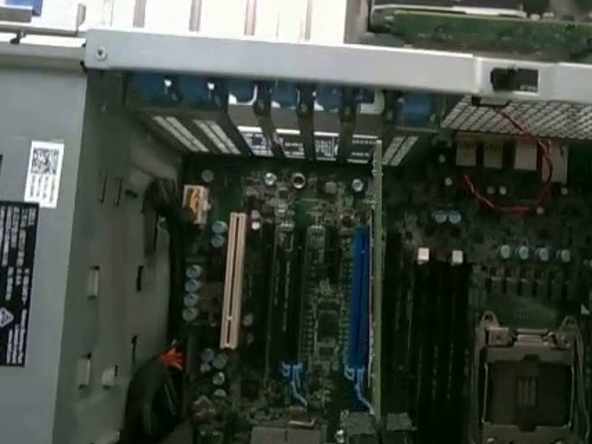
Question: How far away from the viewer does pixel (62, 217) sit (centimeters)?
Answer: Roughly 22.5 centimeters.

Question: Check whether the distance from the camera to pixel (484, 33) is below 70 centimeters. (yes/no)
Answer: Yes.

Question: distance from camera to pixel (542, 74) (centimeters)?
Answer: Roughly 21.4 centimeters.

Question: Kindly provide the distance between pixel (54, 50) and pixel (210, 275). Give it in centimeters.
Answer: Roughly 17.8 centimeters.

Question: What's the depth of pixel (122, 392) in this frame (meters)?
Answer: Roughly 0.289 meters.

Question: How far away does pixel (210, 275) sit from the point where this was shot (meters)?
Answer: Roughly 0.365 meters.

